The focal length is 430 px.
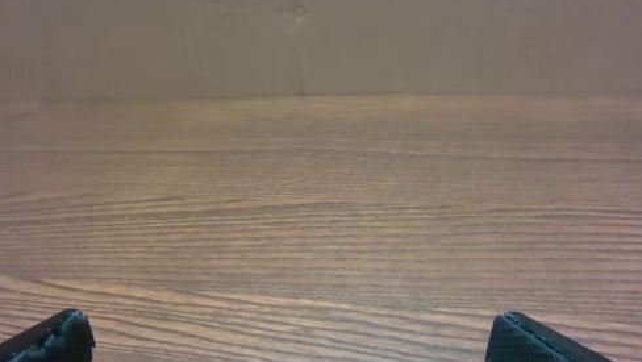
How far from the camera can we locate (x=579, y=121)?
20.46 inches

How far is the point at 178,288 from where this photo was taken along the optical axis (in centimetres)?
32.8

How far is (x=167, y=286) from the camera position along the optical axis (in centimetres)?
33.1

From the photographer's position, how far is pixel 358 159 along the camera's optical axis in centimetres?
47.5

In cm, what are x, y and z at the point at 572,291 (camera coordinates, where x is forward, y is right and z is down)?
(31.4, 17.8, 7.8)

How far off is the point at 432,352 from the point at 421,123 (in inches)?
12.65

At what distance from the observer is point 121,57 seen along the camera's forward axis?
2.020 feet

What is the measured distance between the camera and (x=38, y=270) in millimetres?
350

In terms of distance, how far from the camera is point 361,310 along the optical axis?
30.8 cm

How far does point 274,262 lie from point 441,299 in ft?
0.43

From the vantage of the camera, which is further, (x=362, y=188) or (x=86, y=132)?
(x=86, y=132)

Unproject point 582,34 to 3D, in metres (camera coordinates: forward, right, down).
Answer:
(0.544, 0.320, -0.180)

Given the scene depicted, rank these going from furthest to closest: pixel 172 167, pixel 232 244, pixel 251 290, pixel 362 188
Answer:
pixel 172 167, pixel 362 188, pixel 232 244, pixel 251 290

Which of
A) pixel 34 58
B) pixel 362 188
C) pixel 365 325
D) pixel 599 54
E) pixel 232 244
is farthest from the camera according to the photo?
pixel 34 58

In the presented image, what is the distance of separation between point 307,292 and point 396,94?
0.38m

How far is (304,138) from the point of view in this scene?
52.2 cm

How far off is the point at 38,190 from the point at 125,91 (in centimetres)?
24.6

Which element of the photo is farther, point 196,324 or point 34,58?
point 34,58

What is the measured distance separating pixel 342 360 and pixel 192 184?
0.25 metres

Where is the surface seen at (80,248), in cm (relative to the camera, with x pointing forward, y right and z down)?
(37.2, -21.8, 6.1)

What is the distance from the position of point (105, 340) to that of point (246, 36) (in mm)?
430

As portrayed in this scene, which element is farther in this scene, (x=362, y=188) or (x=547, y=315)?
(x=362, y=188)

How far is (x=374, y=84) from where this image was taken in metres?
0.61
